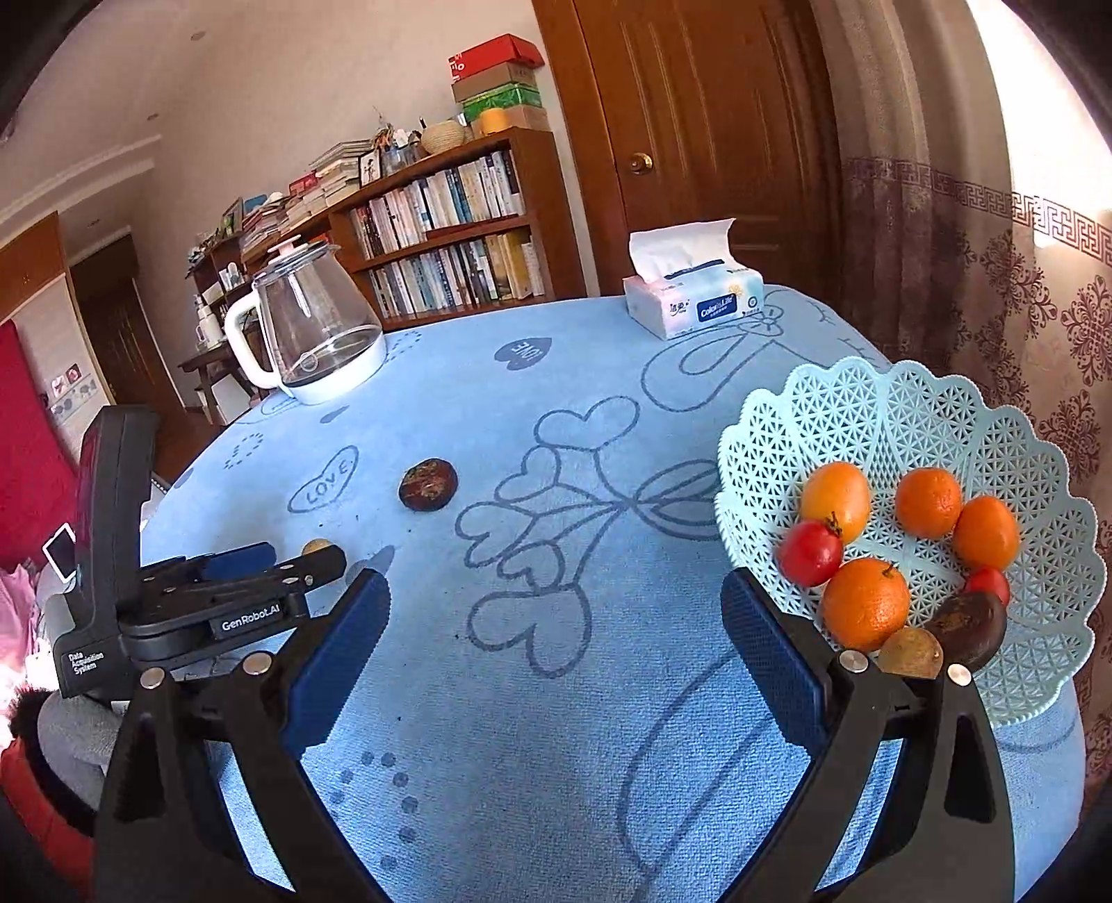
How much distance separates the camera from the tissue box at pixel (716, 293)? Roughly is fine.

Around 38 cm.

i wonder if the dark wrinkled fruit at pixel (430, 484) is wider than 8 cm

No.

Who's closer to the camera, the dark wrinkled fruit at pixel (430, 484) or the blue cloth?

The blue cloth.

